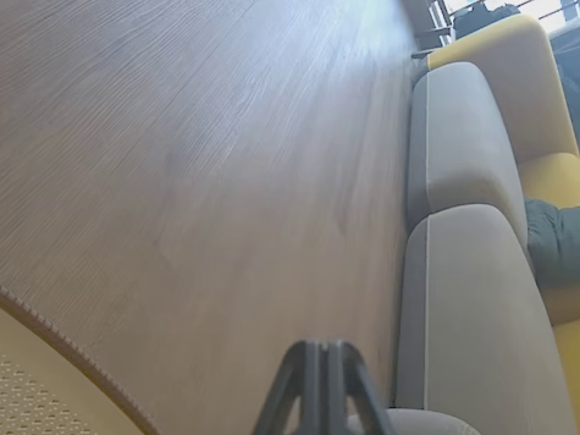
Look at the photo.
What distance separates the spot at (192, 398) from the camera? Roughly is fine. ~78cm
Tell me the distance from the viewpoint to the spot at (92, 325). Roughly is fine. ~67cm
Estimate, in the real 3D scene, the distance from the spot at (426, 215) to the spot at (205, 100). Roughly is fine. ~101cm
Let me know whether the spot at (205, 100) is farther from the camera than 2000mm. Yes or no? no
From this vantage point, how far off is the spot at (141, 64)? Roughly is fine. ~94cm
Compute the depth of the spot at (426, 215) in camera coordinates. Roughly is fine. ~188cm
